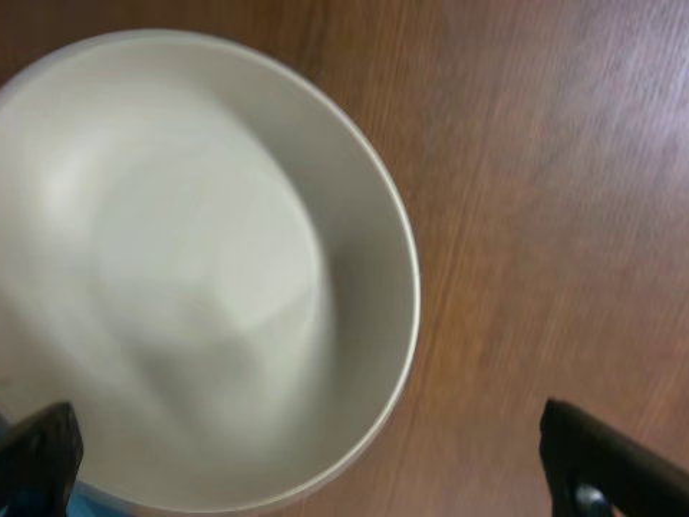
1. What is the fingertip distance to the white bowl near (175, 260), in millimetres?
About 153 mm.
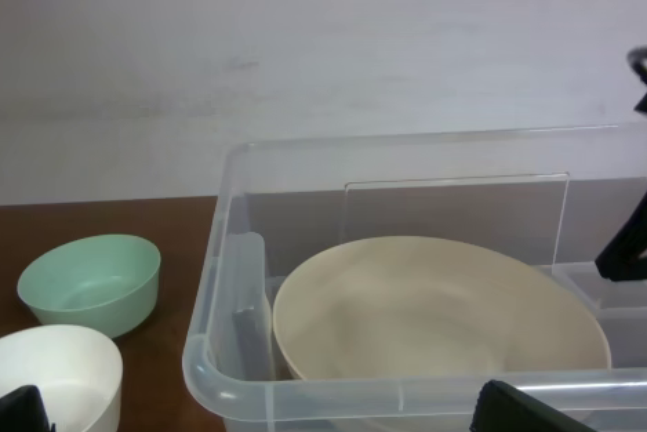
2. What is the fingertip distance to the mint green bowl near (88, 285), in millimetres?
About 377 mm.
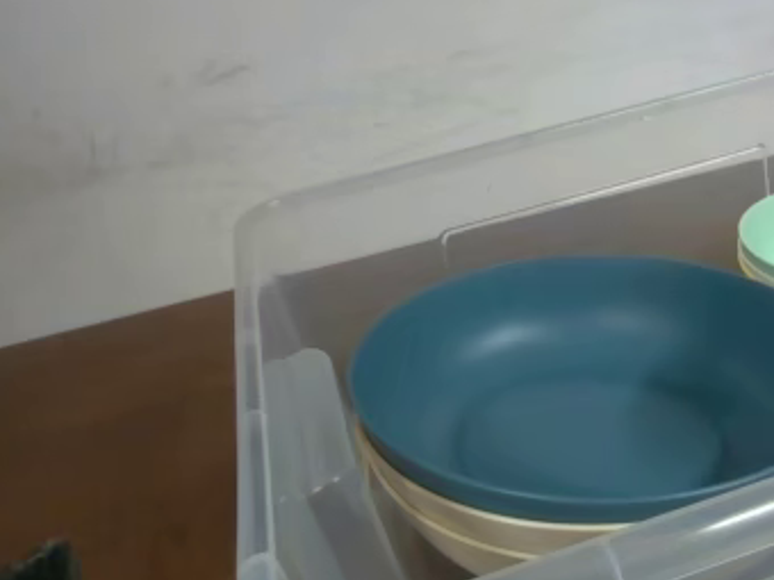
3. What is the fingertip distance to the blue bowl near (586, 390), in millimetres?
About 284 mm.
